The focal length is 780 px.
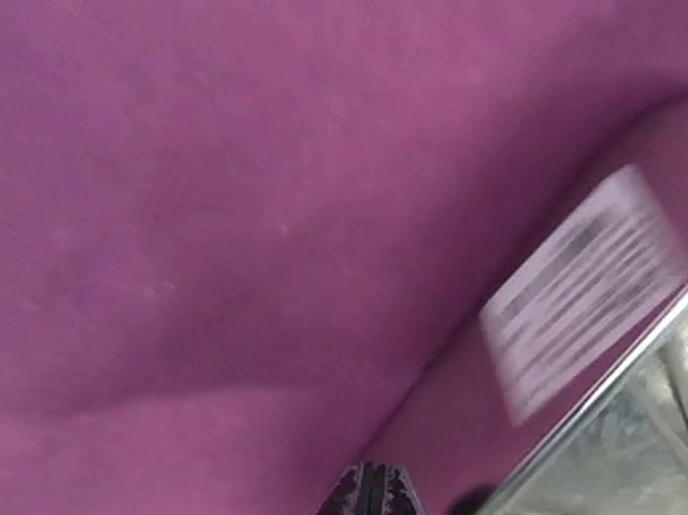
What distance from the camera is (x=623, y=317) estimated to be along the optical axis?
0.118 meters

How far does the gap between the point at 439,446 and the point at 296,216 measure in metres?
0.052

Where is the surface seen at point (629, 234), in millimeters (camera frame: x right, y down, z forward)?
(47, -4, 125)

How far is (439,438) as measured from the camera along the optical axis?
0.488 feet

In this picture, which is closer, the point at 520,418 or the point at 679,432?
the point at 520,418

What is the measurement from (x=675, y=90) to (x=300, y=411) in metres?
0.097

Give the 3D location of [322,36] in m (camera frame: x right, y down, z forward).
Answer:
(-0.003, -0.032, 0.120)

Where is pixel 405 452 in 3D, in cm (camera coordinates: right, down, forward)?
(1.3, 4.1, 15.8)

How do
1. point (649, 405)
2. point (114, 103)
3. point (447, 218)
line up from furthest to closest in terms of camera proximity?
point (649, 405) → point (447, 218) → point (114, 103)

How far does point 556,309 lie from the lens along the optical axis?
13.3 cm

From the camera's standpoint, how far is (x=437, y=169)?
0.448 ft

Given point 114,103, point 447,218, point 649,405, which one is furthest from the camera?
point 649,405

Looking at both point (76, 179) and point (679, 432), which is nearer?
point (76, 179)

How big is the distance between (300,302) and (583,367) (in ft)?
0.179

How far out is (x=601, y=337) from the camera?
0.120 m

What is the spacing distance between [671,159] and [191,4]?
3.11 inches

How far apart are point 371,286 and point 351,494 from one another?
0.042 metres

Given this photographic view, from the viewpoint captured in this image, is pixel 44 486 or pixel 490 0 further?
pixel 44 486

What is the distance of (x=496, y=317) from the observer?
0.148 metres

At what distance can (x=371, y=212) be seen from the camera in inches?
5.48

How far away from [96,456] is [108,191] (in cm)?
6.2

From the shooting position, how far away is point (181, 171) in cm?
12.8

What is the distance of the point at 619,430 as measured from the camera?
178 millimetres
